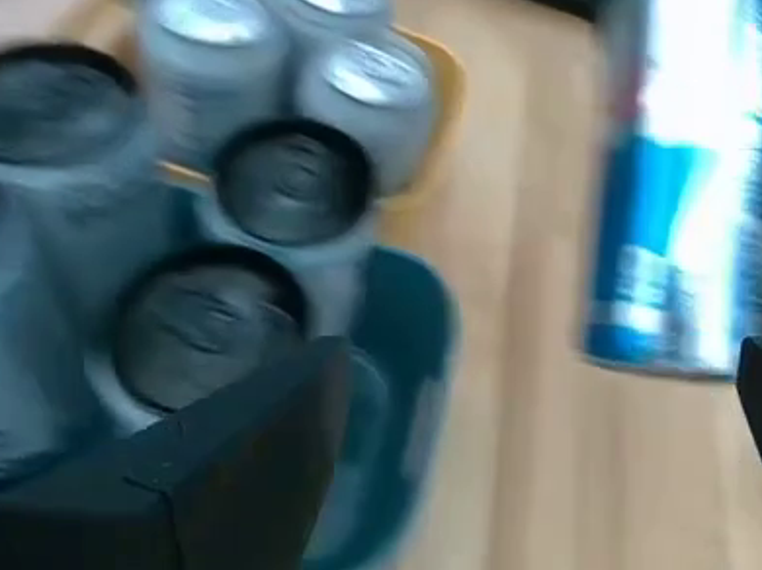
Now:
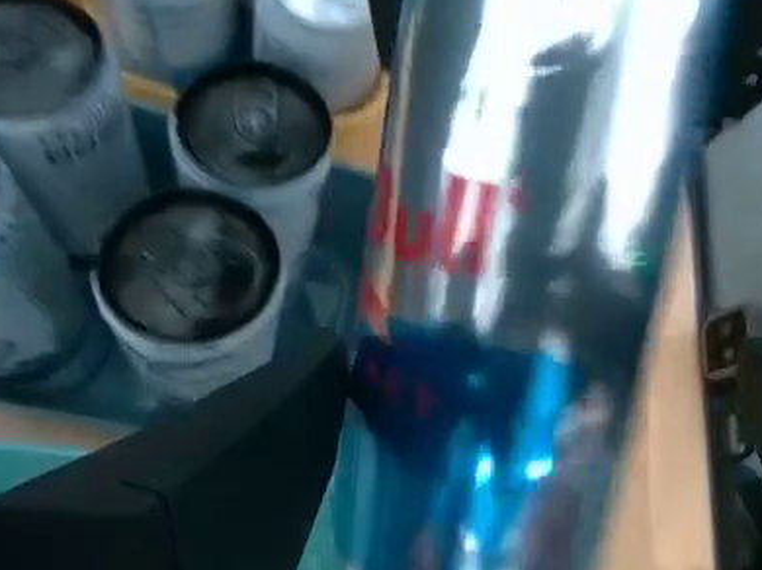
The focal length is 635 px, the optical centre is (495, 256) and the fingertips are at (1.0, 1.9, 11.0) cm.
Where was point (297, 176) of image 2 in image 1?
[340, 238]
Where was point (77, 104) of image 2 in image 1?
[104, 157]
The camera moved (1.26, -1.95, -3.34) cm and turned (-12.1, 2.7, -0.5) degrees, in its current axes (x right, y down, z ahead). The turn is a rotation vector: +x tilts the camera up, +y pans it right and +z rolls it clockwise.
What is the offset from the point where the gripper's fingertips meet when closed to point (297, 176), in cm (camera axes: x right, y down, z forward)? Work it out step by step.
Match in image 1: (340, 238)
Lens distortion: small
With the camera's turn undone = (340, 238) rotated by (12.1, -2.7, 0.5) degrees = (303, 98)
Shift in y = 98 − 176 = -78 px
Pixels from centre = 98 − 256 = -158 px
Depth = (focal length × move down − pixels from centre × move ahead) ÷ shift = (635 × (-1.95) − (-158) × (-3.34)) ÷ (-78) = (-1238.25 − 527.72) ÷ (-78) = -1765.97 ÷ (-78) = 22.6 cm
Right of the camera = (x − centre x) × depth ÷ focal length = (297 − 495) × 22.6 ÷ 635 = -7.0 cm
Down from the camera = (y − centre y) × depth ÷ focal length = (176 − 256) × 22.6 ÷ 635 = -2.8 cm
Offset = (right, down, depth) − fingertips = (-7.0, -2.8, 22.6) − (1.0, 1.9, 11.0) = (-8.0, -4.7, 11.6) cm
Between the fingers? no
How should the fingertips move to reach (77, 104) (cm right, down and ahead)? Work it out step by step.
Match in image 1: (104, 157)
Lens distortion: small
With the camera's turn undone = (104, 157) rotated by (12.1, -2.7, 0.5) degrees = (38, 3)
Shift in y = 3 − 104 = -101 px
Pixels from centre = 3 − 256 = -253 px
Depth = (focal length × move down − pixels from centre × move ahead) ÷ shift = (635 × (-1.95) − (-253) × (-3.34)) ÷ (-101) = (-1238.25 − 845.02) ÷ (-101) = -2083.27 ÷ (-101) = 20.6 cm
Right of the camera ≈ -13.7 cm
Down from the camera ≈ -5.0 cm
Offset = (right, down, depth) − fingertips = (-13.7, -5.0, 20.6) − (1.0, 1.9, 11.0) = (-14.7, -6.9, 9.6) cm
Between the fingers? no
